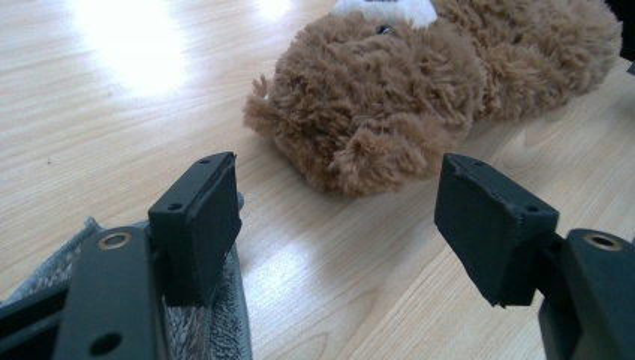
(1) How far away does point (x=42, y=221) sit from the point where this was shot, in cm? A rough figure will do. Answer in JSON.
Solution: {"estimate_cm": 20}
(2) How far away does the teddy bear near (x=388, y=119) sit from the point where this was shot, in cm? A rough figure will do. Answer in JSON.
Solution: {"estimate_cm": 17}
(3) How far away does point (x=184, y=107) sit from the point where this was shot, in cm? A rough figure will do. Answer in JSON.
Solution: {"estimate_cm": 28}
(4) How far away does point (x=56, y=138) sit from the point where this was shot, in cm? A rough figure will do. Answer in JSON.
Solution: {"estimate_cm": 24}
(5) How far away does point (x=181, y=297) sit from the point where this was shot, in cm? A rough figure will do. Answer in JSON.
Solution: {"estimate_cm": 8}
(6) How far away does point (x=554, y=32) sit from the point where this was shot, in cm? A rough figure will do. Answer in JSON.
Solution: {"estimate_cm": 21}
